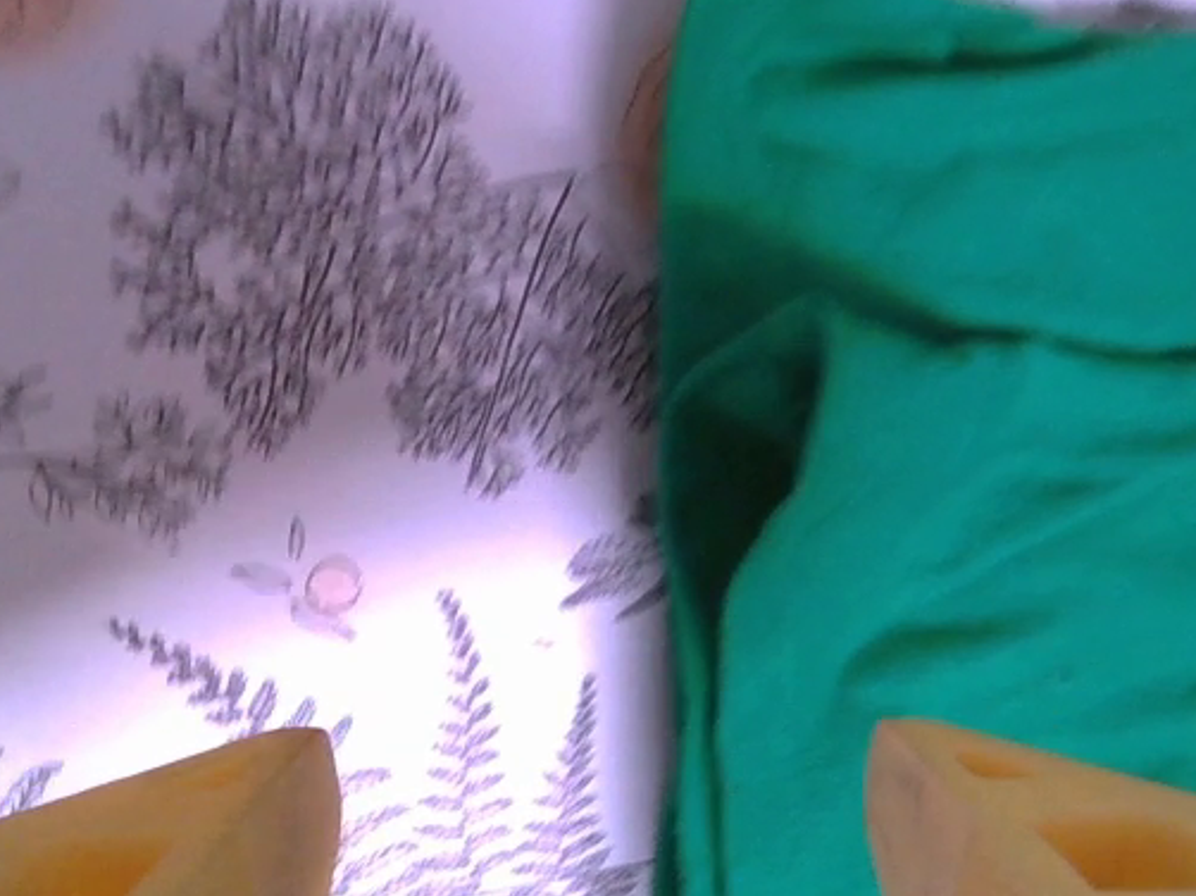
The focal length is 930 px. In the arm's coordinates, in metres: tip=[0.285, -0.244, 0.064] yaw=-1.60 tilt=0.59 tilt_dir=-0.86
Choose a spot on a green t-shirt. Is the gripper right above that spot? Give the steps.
Green t-shirt: at (1001, 268)
Going straight down, the gripper lands at: (455, 641)
Gap right in the picture ≈ 0.100 m
Gap up in the picture ≈ 0.056 m
Picture right, in the arm's axes = (cos(yaw), sin(yaw)) = (cos(-1.60), sin(-1.60)) = (-0.029, -1.000)
Picture up, in the arm's axes = (-sin(yaw), cos(yaw)) = (1.000, -0.029)
Move = gap right * picture right + gap up * picture up = 0.100 * (-0.029, -1.000) + 0.056 * (1.000, -0.029) = (0.053, -0.102) m
New position = tip + move = (0.285, -0.244) + (0.053, -0.102) = (0.338, -0.346) m
Length of the move = sqrt(0.053^2 + (-0.102)^2) = 0.115 m
Lined up (within 0.02 m)? 0.115 >= 0.02, so no
